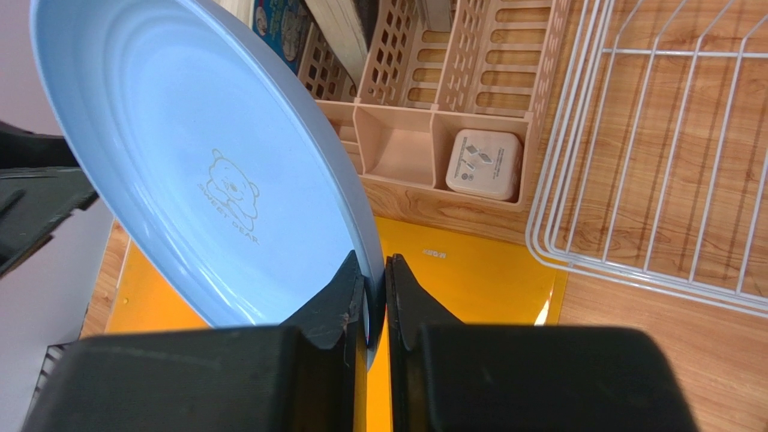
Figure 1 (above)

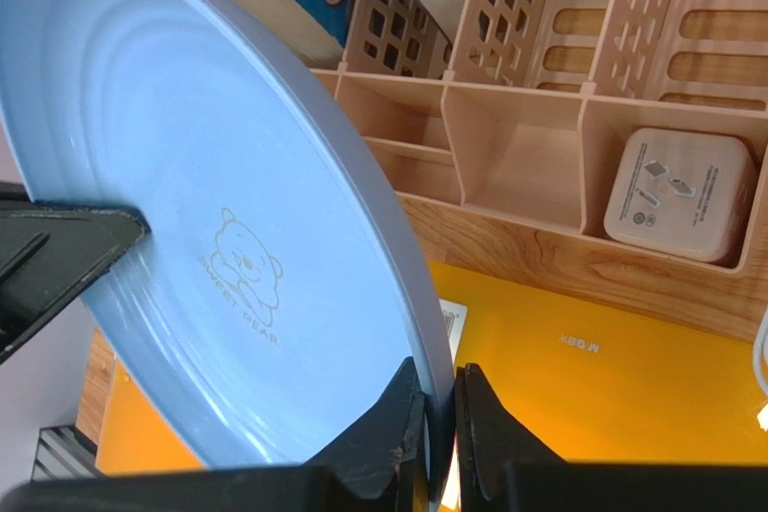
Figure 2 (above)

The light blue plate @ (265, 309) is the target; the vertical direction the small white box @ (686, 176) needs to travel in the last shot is down.
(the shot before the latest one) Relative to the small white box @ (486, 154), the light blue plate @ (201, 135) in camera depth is closer.
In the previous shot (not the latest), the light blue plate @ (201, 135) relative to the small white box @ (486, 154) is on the left.
